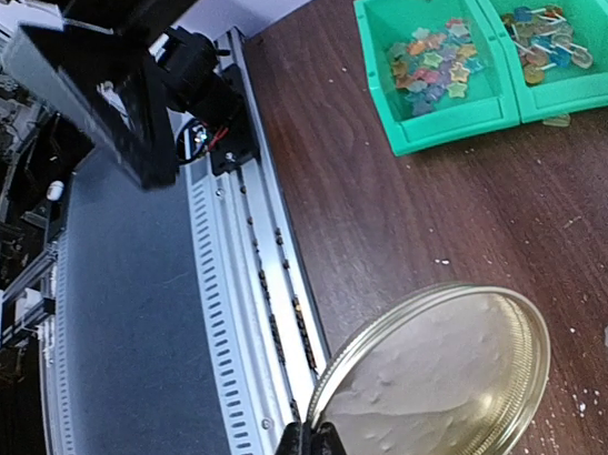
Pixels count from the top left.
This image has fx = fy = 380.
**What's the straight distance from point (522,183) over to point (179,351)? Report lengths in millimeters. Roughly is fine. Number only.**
400

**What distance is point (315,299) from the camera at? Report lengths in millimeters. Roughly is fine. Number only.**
355

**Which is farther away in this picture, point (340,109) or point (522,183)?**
point (340,109)

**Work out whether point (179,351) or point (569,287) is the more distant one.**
point (179,351)

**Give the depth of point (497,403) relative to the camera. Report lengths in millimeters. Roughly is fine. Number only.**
117

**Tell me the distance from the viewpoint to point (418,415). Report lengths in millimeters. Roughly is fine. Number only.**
109

